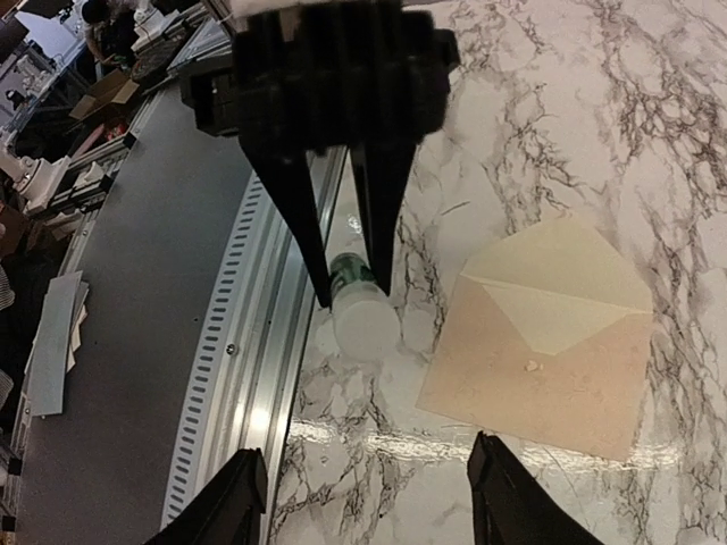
<question>Depth reading at pixel (x=626, y=291), in cm? Roughly is fine. Just the number.</question>
<answer>25</answer>
<question>Calculate the distance from pixel (x=223, y=168) to pixel (x=439, y=323). Give it in cm. Roughly is fine. Just the number.</question>
<answer>37</answer>
<question>Is pixel (x=223, y=168) nearer than 71 cm to the camera or not? Answer yes or no.</question>
<answer>Yes</answer>
<question>Pixel (x=406, y=514) is how far from pixel (x=626, y=291), in cm? Roughly is fine. Just the number.</question>
<answer>23</answer>
<question>Compute the norm of the vector from pixel (x=391, y=464) to pixel (x=351, y=502). Give it in cm. Roughly is fine. Just the number.</question>
<answer>4</answer>
